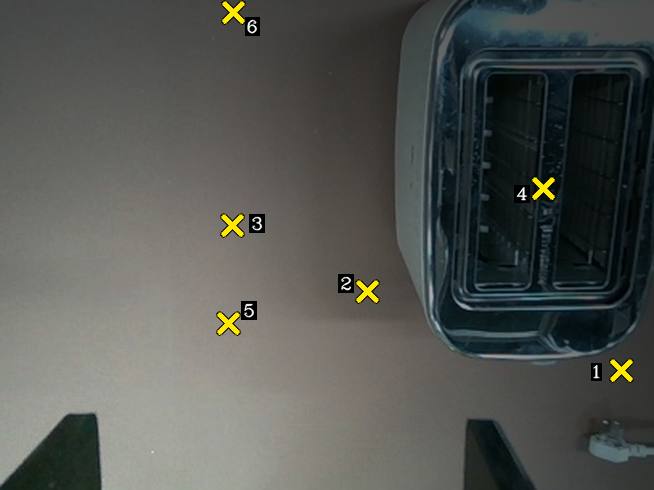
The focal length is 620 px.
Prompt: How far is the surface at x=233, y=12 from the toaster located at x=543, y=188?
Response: 29.6 cm

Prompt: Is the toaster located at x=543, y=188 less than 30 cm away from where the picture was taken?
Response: Nope

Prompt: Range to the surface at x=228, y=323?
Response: 60.5 cm

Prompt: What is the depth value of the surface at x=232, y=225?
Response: 57.5 cm

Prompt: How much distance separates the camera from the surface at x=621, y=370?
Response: 63.3 cm

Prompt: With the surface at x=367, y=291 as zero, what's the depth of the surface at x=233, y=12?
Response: -8.5 cm

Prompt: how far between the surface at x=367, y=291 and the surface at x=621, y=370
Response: 27.4 cm

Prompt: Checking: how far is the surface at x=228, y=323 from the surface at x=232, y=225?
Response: 9.9 cm

